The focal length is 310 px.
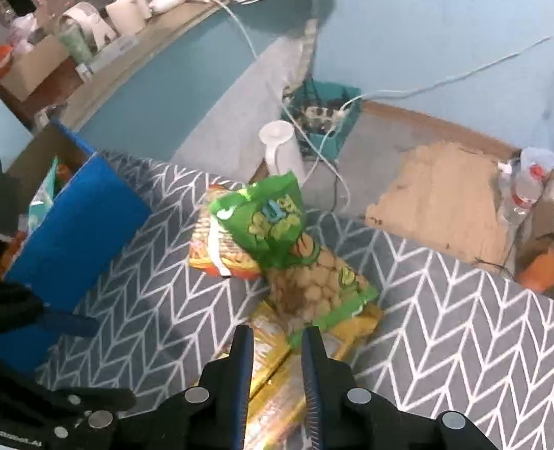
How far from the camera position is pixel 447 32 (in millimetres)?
828

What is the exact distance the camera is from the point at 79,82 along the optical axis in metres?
0.60

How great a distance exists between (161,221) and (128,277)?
0.07m

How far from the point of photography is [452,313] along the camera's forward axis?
0.736 feet

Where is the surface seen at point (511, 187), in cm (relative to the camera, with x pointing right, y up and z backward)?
(77.9, 14.8, -83.1)

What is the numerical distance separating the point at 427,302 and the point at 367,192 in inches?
37.13

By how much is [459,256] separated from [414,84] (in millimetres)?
697

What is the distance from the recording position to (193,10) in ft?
2.24

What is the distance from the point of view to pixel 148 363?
0.26 metres

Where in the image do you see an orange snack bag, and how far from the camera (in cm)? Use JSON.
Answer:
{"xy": [214, 252], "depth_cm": 26.7}

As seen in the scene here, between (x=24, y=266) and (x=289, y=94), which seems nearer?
(x=24, y=266)

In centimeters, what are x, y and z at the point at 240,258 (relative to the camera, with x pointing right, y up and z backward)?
(-3.1, -2.8, -26.3)

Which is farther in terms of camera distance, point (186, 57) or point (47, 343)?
point (186, 57)

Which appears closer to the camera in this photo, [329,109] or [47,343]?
[47,343]

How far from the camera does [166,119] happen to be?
0.76m

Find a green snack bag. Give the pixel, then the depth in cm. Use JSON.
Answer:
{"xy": [289, 258], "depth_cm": 23.1}

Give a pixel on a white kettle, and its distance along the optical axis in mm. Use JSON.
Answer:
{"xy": [282, 153], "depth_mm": 1033}

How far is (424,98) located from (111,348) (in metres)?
1.33

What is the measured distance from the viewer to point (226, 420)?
67 mm

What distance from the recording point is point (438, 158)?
115.0 centimetres
